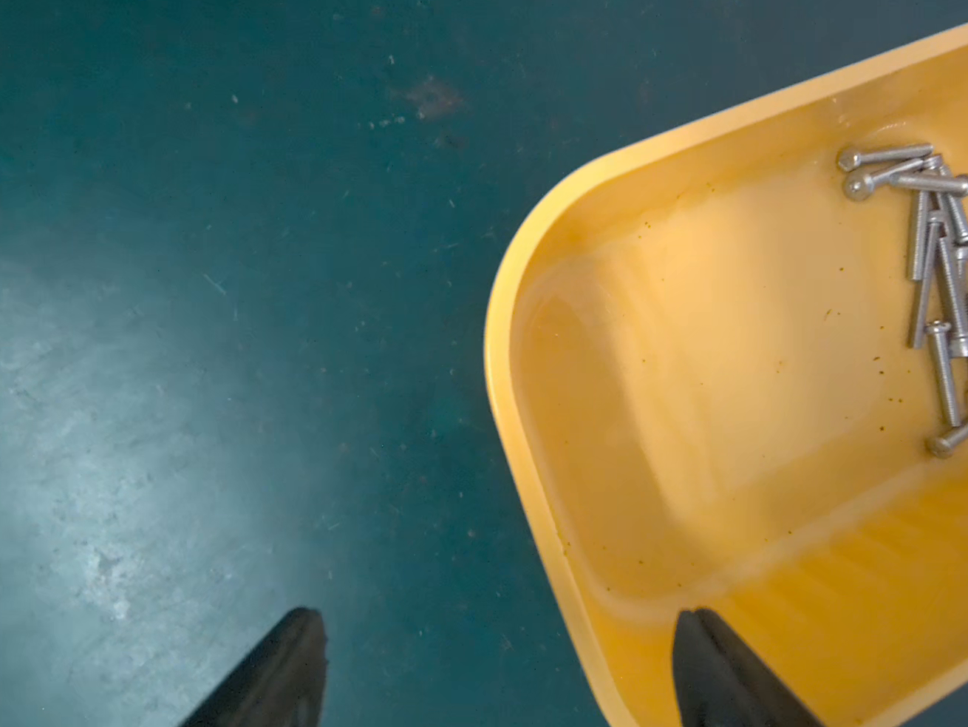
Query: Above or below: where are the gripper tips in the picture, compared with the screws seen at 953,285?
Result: In the picture, the gripper tips are below the screws seen at 953,285.
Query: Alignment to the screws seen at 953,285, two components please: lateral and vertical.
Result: Jog 21.0 centimetres to the right and 1.8 centimetres up.
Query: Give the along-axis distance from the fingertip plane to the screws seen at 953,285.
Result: Still 15.1 centimetres.
